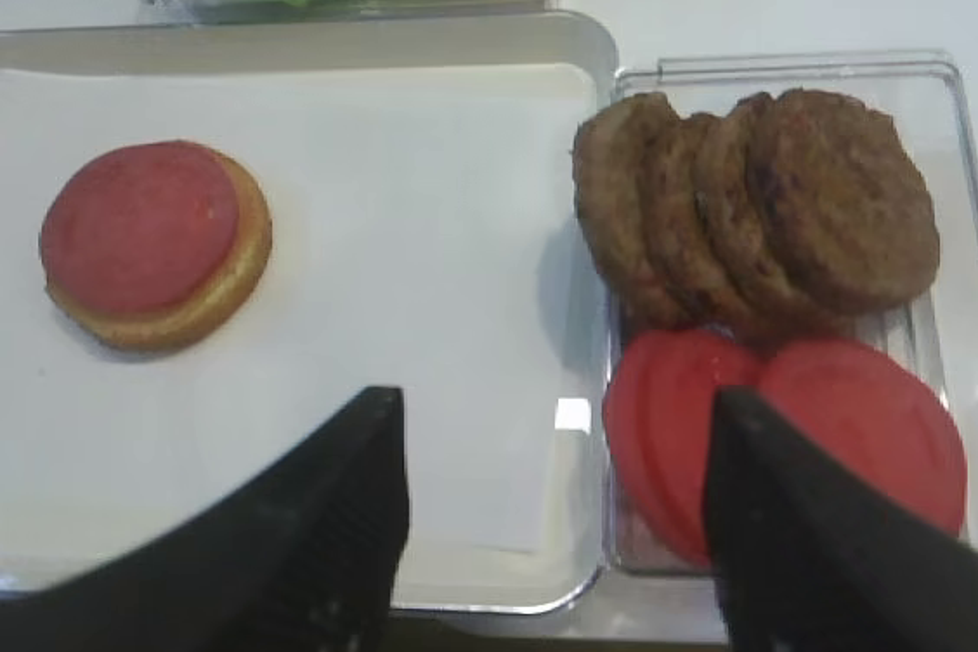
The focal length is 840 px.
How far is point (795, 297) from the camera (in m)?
0.294
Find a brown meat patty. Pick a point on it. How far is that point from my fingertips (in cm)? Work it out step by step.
Where the fingertips would meet: at (556, 449), depth ~ 12.2 cm
Brown meat patty: at (834, 181), depth ~ 30.9 cm
Forward = object depth - fingertip depth = 30.9 - 12.2 = 18.7 cm
Right of the fingertips ~ 10.0 cm
Down from the fingertips ~ -5.9 cm
Straight-line distance = sqrt(forward**2 + right**2 + down**2) = sqrt(18.7**2 + 10.0**2 + (-5.9)**2) = 22.0 cm
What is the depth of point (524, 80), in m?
0.400
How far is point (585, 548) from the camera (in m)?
0.308
